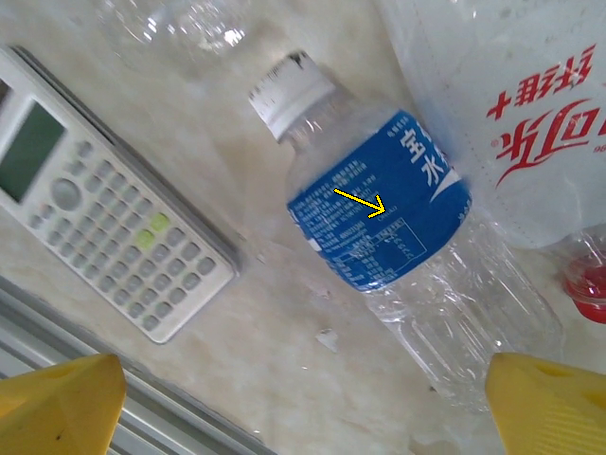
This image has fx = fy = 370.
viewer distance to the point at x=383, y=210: 127 millimeters
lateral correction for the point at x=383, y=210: Right by 27 millimeters
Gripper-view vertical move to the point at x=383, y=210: Up
